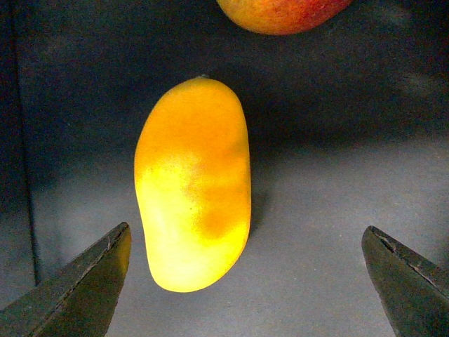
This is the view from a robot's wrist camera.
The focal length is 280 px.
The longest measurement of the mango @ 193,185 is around 4.3 inches.
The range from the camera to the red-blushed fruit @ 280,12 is 5.1 inches.
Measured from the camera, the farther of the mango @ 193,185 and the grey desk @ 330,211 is the grey desk.
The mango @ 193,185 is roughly 2.2 inches across.
